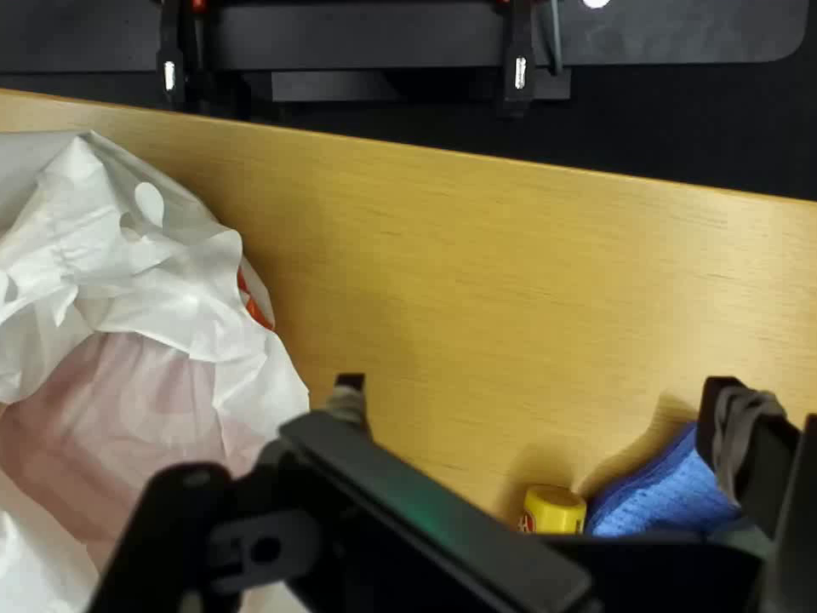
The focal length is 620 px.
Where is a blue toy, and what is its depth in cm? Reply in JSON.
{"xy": [660, 494], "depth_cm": 38.9}
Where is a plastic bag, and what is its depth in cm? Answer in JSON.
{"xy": [151, 375], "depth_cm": 41.5}
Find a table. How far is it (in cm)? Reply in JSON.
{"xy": [465, 272], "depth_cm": 39.5}
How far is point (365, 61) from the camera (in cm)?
46.5
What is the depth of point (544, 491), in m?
0.41
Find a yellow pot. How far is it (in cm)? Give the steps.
Location: (553, 512)
Edges: (523, 506), (585, 514)
Size in the image = √((585 - 523)² + (514 - 506)²) = 63 px
Real size ≈ 3.8 cm
Distance = focal length × real size / size in the image = 620 × 3.8 / 63 = 37.4 cm
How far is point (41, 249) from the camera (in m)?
0.32
